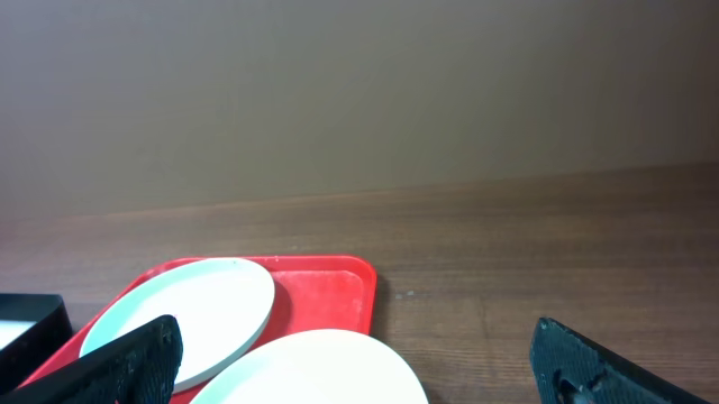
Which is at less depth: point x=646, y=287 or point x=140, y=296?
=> point x=646, y=287
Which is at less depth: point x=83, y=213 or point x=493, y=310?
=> point x=493, y=310
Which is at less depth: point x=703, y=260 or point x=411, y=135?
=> point x=703, y=260
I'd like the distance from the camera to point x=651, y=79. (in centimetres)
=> 51.4cm
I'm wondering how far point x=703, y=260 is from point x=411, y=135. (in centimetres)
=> 38.0cm
